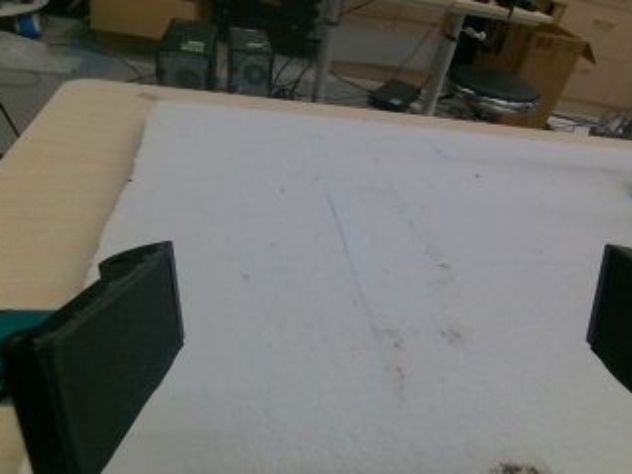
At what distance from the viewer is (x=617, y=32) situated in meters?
2.314

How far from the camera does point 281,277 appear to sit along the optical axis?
23.8 centimetres

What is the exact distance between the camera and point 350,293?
236 mm

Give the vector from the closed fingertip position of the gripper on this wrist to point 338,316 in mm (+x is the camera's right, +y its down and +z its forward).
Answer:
(-5, 34, 108)

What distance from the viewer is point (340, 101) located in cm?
221.7

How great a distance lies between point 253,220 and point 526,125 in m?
2.303

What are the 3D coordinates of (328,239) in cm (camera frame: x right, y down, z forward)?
(0.8, 0.2, 27.0)

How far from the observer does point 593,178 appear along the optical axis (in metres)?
0.413

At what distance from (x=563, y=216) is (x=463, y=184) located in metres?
0.086

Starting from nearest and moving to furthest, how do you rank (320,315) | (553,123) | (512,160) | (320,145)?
(320,315) → (320,145) → (512,160) → (553,123)

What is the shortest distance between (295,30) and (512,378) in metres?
2.669

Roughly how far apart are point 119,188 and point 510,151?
0.364 m

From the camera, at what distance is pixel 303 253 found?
0.255 metres

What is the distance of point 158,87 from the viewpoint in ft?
1.487

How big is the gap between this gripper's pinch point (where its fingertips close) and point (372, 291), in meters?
0.129

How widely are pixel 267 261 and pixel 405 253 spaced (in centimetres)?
8.8

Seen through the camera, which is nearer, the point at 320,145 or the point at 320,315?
the point at 320,315

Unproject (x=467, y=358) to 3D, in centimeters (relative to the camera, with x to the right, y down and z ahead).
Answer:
(7.6, 6.1, 21.2)

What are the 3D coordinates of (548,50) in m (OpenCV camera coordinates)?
(1.093, -0.879, 1.943)

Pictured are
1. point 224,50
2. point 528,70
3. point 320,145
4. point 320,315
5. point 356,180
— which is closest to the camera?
point 320,315

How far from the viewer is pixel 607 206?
36.9cm

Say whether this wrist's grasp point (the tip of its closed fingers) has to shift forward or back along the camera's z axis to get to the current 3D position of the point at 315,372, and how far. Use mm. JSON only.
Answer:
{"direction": "forward", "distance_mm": 81}

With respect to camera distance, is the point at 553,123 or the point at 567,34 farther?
the point at 553,123

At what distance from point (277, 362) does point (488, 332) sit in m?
0.116

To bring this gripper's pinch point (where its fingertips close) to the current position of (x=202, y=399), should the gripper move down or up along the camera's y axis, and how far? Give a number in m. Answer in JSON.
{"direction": "down", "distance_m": 0.059}

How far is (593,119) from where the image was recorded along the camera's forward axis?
260.4 cm

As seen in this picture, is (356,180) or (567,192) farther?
(567,192)
